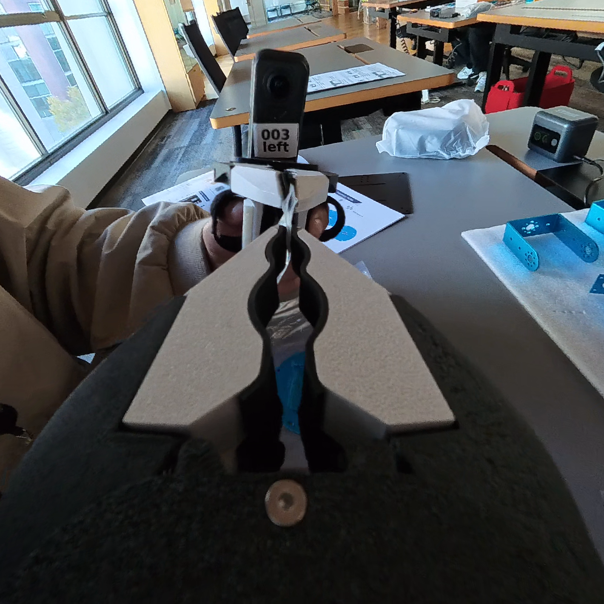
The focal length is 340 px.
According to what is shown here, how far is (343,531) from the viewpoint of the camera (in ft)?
0.165

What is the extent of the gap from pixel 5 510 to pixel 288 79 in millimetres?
289

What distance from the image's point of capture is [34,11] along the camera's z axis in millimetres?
2432

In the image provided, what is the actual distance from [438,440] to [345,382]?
0.020 m

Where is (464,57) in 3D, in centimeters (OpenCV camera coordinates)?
(161.2, -243.4, 319.9)

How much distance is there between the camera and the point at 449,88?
3332 mm

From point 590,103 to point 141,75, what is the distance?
4705 mm

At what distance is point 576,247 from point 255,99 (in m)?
0.355

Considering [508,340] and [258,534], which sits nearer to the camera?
[258,534]

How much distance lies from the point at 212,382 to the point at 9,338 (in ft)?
1.131

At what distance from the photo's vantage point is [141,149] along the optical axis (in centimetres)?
343.1

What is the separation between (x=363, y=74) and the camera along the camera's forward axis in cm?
111.7

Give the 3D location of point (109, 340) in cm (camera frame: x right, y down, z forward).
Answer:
(-20.9, 3.9, 37.2)

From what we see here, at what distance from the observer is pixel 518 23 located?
4.937 ft

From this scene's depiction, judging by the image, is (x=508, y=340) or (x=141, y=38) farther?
(x=141, y=38)

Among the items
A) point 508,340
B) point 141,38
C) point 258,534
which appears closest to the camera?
point 258,534

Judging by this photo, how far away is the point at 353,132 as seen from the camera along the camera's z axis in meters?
2.694

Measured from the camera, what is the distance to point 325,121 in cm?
105.8

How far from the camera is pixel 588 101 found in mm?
2558

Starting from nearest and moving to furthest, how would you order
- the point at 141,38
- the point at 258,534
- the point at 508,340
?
the point at 258,534 < the point at 508,340 < the point at 141,38

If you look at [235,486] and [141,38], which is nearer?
[235,486]

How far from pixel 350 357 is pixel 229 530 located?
0.040 m

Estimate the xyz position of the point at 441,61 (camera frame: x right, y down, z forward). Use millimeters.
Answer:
(1269, -2200, 2941)
